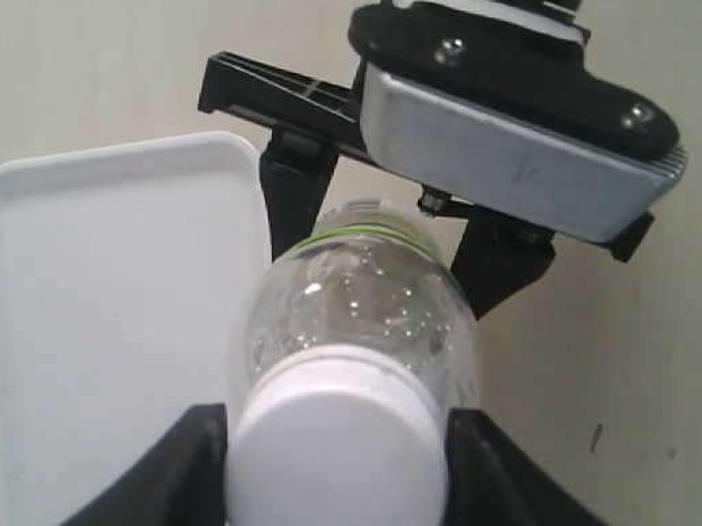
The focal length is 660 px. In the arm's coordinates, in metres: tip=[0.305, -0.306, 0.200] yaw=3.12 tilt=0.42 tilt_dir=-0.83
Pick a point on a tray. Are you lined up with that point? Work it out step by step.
Tray: at (110, 325)
Where the gripper would land: (470, 317)
Gap right in the picture ≈ -0.214 m
Gap up in the picture ≈ -0.014 m
Picture right, in the arm's axes = (cos(yaw), sin(yaw)) = (cos(3.12), sin(3.12)) = (-1.000, 0.022)
Picture up, in the arm's axes = (-sin(yaw), cos(yaw)) = (-0.022, -1.000)
Move = gap right * picture right + gap up * picture up = -0.214 * (-1.000, 0.022) + (-0.014) * (-0.022, -1.000) = (0.214, 0.009) m
Goal = tip + move = (0.305, -0.306) + (0.214, 0.009) = (0.519, -0.297) m
Length of the move = sqrt(0.214^2 + 0.009^2) = 0.214 m
Lined up (within 0.02 m)? 0.214 >= 0.02, so no
